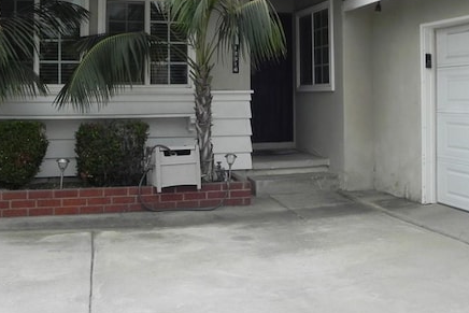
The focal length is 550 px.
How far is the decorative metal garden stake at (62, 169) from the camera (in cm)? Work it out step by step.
Endpoints: (66, 158), (59, 188)
True span ≈ 35.6 cm
Apparent span = √((66 − 59)² + (188 − 158)²) = 31 px
Depth = focal length × true span ÷ apparent span = 550 × 35.6 ÷ 31 = 631.6 cm
